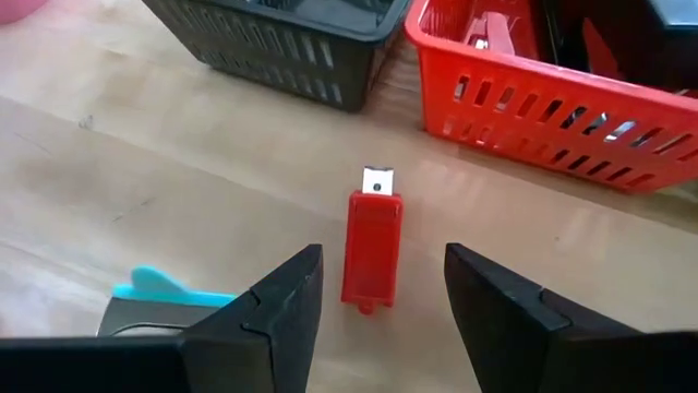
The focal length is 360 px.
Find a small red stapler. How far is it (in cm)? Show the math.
Position in the image: (371, 246)
Edges: (366, 314), (379, 168)
Size in pixels = sqrt((379 - 366)^2 + (314 - 168)^2) = 147 px
True size ≈ 4.9 cm
Distance from the camera = focal length * true size / size in pixels = 360 * 4.9 / 147 = 12.0 cm
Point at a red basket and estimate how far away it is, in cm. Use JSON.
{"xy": [567, 109], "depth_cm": 10.6}
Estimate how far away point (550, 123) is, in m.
0.116
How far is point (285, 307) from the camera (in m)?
0.068
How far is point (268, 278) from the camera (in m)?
0.081
